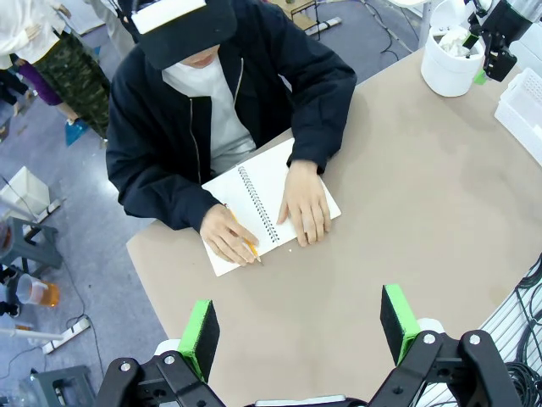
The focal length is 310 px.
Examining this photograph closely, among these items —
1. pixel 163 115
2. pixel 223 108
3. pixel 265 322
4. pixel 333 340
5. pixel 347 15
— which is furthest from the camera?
pixel 347 15

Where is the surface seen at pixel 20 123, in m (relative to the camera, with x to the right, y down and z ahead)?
(-2.811, -0.946, 2.546)

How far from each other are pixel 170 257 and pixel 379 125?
0.551 meters

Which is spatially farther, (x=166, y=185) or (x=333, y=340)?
(x=166, y=185)

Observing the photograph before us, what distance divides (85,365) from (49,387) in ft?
1.211

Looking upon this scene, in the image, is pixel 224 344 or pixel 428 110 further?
pixel 428 110

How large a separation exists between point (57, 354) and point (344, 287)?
6.543ft

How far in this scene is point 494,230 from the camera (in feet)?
1.706

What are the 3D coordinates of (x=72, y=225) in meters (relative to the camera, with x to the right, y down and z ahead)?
(-1.378, 0.130, 1.834)

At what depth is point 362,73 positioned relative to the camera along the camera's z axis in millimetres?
1839

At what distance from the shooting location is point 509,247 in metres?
0.500

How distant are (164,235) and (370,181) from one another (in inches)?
18.17

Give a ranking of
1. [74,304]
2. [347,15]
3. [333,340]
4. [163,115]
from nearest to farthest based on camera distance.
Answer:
[333,340] → [163,115] → [74,304] → [347,15]

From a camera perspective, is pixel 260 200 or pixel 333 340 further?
pixel 260 200

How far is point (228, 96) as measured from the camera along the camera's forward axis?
698 mm

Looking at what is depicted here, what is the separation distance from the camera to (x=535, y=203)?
0.513 m

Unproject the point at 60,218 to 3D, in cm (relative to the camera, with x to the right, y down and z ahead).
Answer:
(-153.3, 8.1, 188.3)

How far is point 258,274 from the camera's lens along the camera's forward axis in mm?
589

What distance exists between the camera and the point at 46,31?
1068mm

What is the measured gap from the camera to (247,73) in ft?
2.164

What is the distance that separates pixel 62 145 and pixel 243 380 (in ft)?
8.338

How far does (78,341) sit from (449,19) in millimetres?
2279

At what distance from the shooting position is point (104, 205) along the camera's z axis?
1.831 metres
